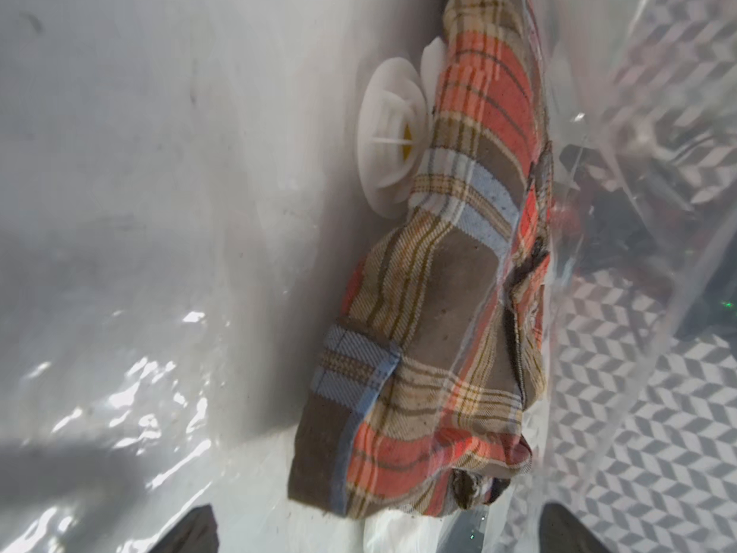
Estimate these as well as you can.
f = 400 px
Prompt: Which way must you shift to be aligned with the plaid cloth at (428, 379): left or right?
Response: right

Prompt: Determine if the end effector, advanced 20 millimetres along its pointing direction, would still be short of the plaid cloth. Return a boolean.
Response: true

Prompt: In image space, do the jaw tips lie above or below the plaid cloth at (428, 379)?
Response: below

